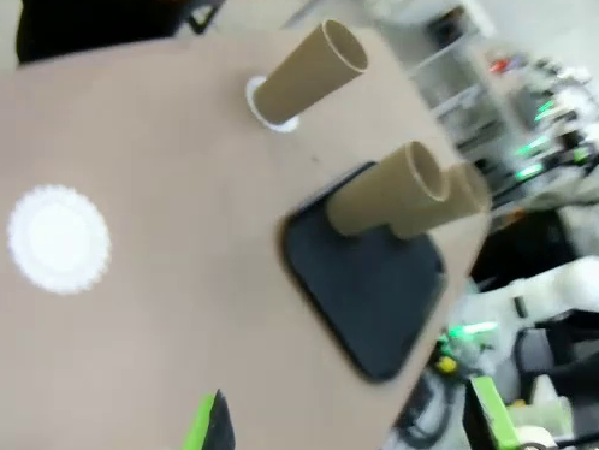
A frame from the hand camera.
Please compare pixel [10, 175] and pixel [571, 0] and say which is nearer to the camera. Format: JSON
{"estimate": "pixel [10, 175]"}

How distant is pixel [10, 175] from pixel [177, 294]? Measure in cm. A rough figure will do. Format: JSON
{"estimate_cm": 20}

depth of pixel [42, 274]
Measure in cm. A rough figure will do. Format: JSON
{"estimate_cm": 33}

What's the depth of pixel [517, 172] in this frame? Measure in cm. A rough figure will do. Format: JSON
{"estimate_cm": 219}

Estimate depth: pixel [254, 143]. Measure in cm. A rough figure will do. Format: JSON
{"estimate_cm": 58}

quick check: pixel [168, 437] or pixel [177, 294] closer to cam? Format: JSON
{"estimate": "pixel [168, 437]"}

